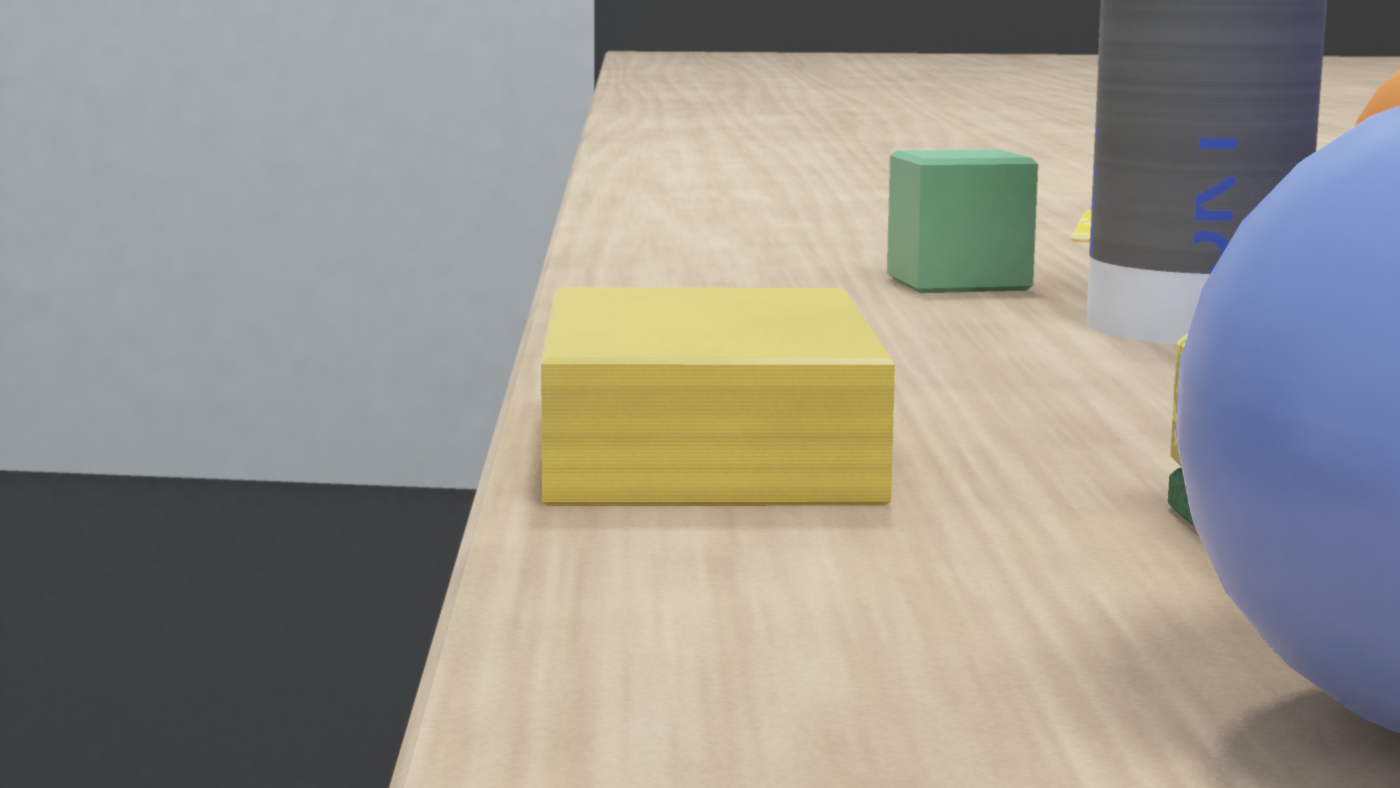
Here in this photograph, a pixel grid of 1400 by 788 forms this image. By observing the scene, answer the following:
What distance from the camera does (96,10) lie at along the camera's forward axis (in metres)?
3.385

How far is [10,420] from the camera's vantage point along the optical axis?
355.1cm

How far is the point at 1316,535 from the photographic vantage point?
18.6 centimetres

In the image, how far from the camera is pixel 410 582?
2949 millimetres

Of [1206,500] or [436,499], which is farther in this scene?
[436,499]

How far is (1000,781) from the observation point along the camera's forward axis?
0.199 meters

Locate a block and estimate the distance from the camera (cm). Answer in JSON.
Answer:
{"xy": [962, 220], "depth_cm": 48.9}

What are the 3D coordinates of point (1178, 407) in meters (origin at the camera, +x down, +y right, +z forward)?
(0.001, 0.049, 0.211)

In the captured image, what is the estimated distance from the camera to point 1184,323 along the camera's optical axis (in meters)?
0.427

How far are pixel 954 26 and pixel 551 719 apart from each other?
161.4cm

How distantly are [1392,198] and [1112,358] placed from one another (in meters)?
0.228

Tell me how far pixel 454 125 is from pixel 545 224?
0.217m

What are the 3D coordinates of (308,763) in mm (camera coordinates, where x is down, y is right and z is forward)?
(409, -433, 2284)

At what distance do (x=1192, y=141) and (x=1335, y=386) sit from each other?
0.807 feet

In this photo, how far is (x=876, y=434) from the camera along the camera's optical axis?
0.297m

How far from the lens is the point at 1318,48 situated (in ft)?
1.393

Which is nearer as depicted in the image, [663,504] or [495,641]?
[495,641]

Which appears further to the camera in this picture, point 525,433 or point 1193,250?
point 1193,250
